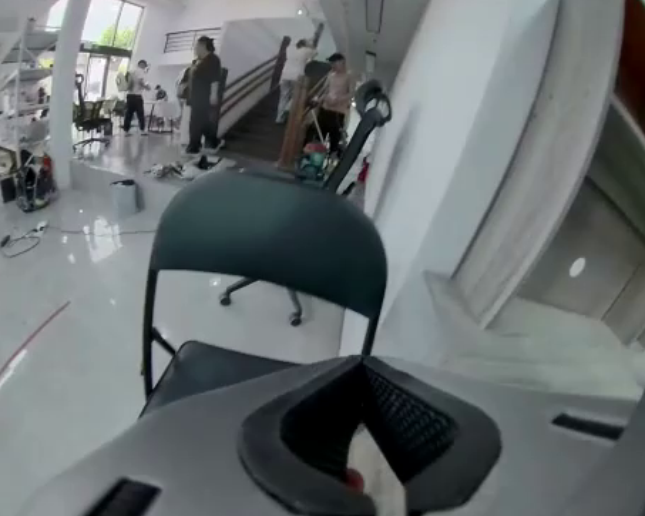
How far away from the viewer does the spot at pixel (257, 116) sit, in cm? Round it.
346cm
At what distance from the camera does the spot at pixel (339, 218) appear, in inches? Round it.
14in
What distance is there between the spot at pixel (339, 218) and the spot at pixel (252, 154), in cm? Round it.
316cm
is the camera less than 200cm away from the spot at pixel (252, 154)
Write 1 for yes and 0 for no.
0
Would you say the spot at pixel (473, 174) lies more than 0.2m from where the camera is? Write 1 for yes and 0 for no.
1
